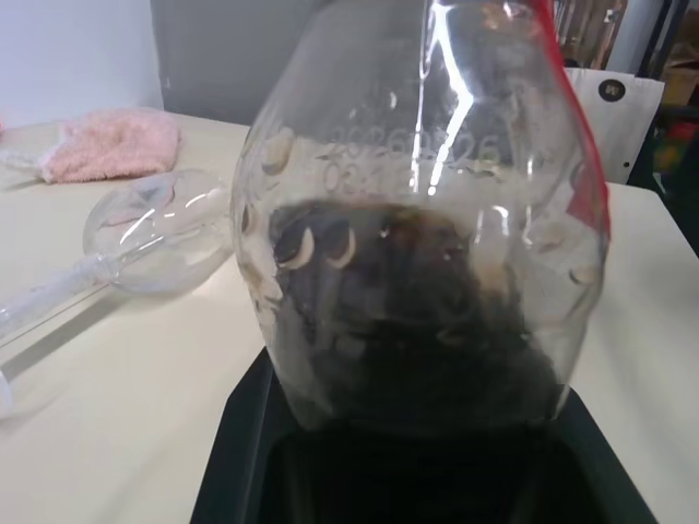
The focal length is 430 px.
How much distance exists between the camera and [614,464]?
0.060 meters

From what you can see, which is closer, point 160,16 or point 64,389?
point 64,389

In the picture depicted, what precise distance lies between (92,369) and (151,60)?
768 millimetres

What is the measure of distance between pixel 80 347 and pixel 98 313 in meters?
0.030

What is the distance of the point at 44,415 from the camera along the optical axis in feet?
0.669

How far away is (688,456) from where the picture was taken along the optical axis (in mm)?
203

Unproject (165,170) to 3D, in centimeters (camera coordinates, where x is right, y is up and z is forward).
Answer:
(-20.3, 10.8, 48.6)

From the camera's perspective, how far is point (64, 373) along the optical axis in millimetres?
227

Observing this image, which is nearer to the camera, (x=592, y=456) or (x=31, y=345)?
(x=592, y=456)

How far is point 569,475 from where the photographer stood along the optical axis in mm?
60

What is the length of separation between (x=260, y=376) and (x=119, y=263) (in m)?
0.257

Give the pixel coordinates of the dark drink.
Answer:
(404, 317)

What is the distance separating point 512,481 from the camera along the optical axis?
62 millimetres

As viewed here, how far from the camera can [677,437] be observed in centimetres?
21.3

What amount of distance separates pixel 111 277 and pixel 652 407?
33.3 centimetres

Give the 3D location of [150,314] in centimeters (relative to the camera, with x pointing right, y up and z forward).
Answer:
(-12.3, -3.1, 27.2)

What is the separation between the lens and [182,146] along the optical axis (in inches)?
22.86

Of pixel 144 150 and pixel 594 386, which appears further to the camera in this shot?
pixel 144 150
